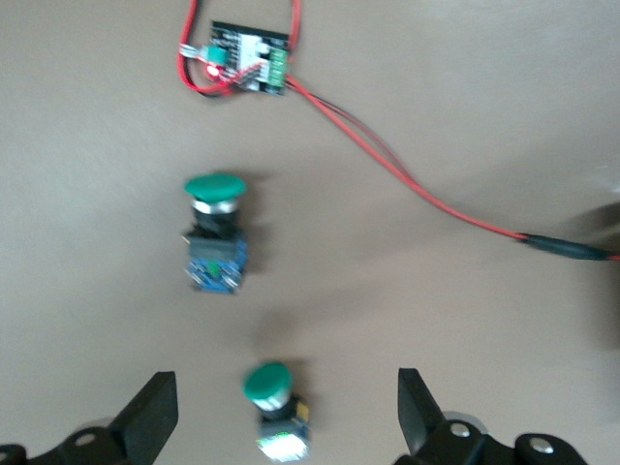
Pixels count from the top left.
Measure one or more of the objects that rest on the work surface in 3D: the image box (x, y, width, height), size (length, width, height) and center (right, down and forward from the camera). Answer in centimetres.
1. green push button switch: [185, 173, 61, 30]; [3.8, 1.4, 2.9]; [-6.1, -3.0, 25.1] cm
2. green push button switch: [243, 362, 50, 41]; [3.7, 1.2, 3.2]; [-3.3, 11.7, 29.7] cm

